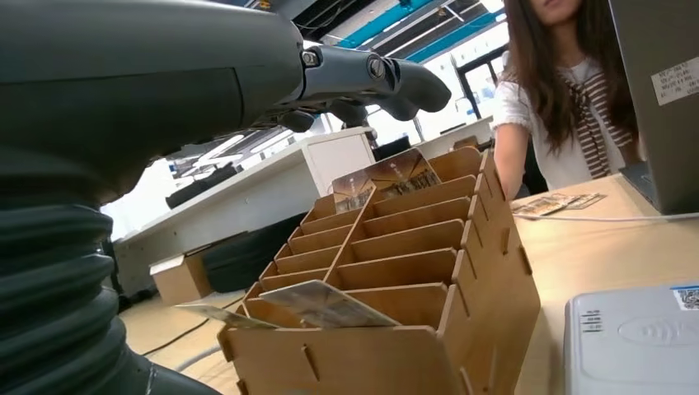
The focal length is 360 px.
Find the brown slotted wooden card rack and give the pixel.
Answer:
(396, 272)

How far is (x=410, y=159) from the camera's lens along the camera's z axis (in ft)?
0.89

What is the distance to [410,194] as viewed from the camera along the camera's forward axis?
286 millimetres

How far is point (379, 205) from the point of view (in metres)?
0.30
